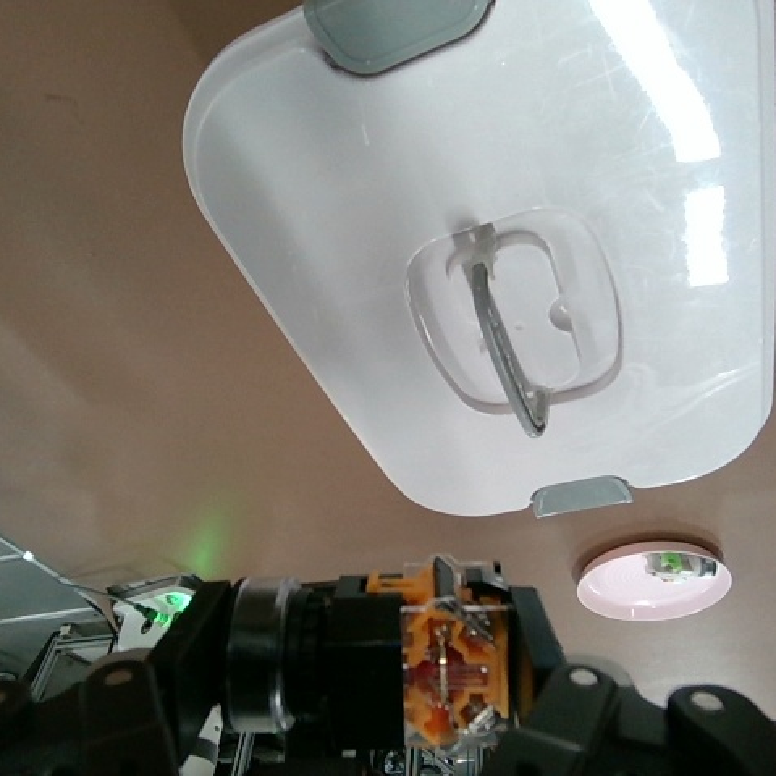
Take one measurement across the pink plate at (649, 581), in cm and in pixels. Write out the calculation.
Actual size ≈ 18.2 cm
Opposite edges: (579, 581), (731, 581)
Size in the image = 731 − 579 = 152 px
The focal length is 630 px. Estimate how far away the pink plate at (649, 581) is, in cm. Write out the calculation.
Distance = focal length × actual size ÷ size in the image = 630 × 18.2 ÷ 152 = 75.4 cm
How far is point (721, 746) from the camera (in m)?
0.093
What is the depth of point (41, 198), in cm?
45.0
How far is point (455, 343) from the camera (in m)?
0.329
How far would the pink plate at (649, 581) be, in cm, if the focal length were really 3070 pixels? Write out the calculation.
Distance = focal length × actual size ÷ size in the image = 3070 × 18.2 ÷ 152 = 367.6 cm
